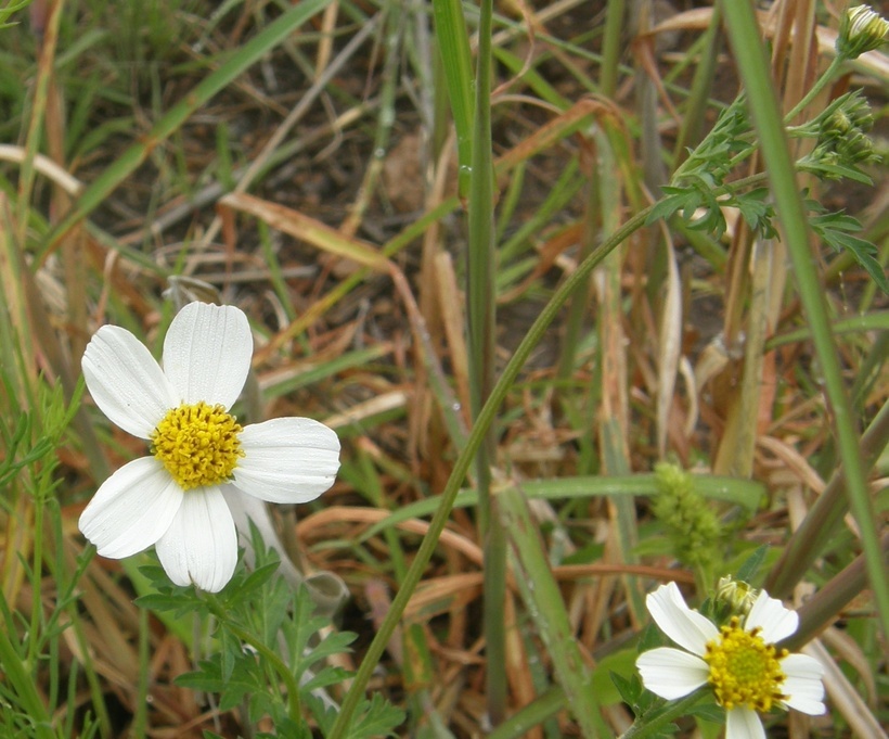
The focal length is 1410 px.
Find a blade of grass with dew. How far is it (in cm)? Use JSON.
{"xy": [592, 489], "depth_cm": 22.6}
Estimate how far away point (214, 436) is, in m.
0.16
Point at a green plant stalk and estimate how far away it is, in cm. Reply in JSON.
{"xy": [550, 613], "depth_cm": 20.5}
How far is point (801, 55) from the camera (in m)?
0.21
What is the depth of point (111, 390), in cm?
16.5
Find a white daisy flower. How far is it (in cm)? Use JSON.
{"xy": [192, 446], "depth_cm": 16.3}
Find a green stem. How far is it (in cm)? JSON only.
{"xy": [466, 463], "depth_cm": 15.6}
